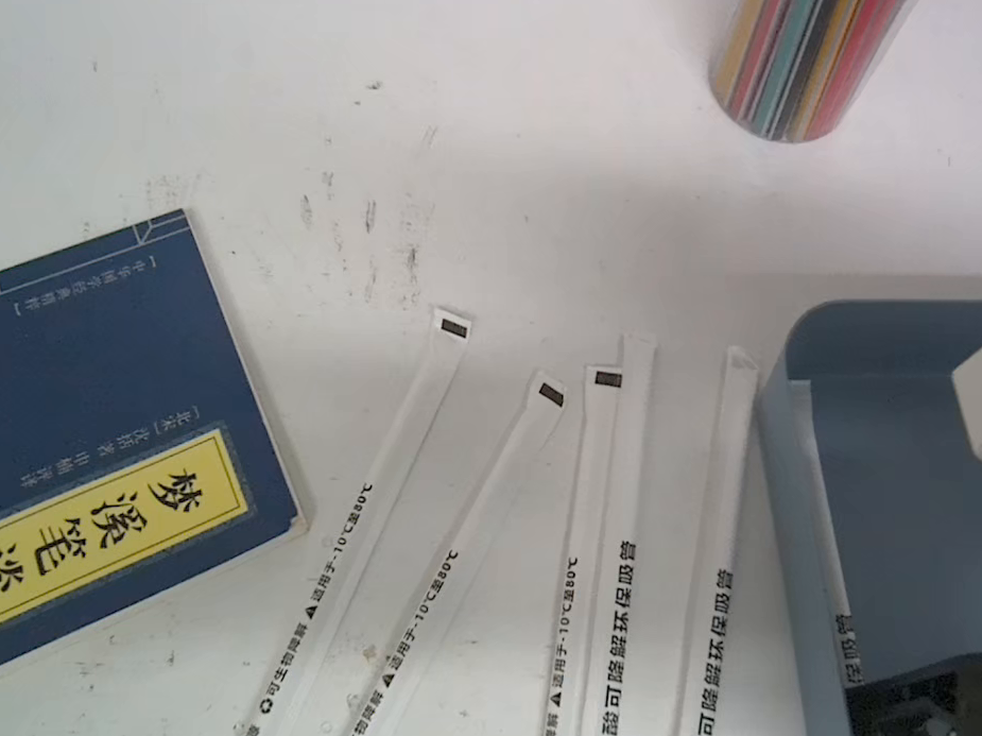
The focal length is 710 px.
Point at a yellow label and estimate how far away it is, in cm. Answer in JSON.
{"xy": [70, 541], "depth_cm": 22.4}
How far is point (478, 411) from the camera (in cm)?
26.5
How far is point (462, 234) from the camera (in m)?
0.291
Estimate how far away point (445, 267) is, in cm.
28.5
